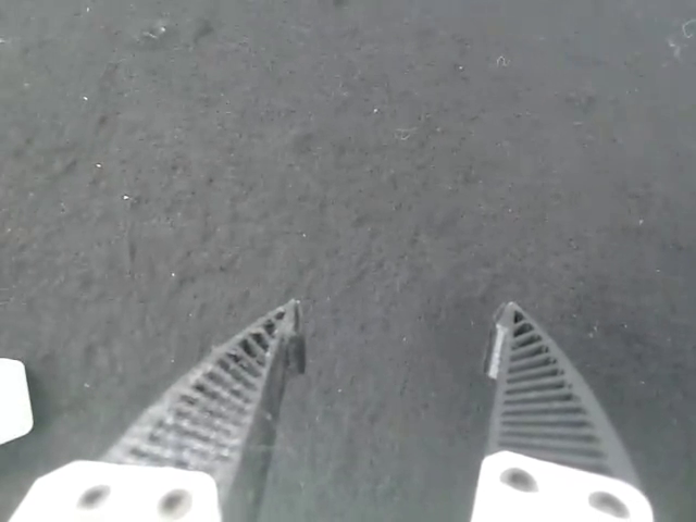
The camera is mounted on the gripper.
[INFO] pixel x=35, y=235 z distance from camera: 22 centimeters
[INFO] deeper object, pixel x=450, y=222 vs pixel x=29, y=122: pixel x=29, y=122
[INFO] sensor-to-pixel x=85, y=57 distance: 26 centimeters
[INFO] real distance pixel x=262, y=107 to pixel x=425, y=62: 8 centimeters
[INFO] deeper object, pixel x=262, y=107 vs pixel x=425, y=347: pixel x=262, y=107
[INFO] depth of pixel x=425, y=62: 24 centimeters
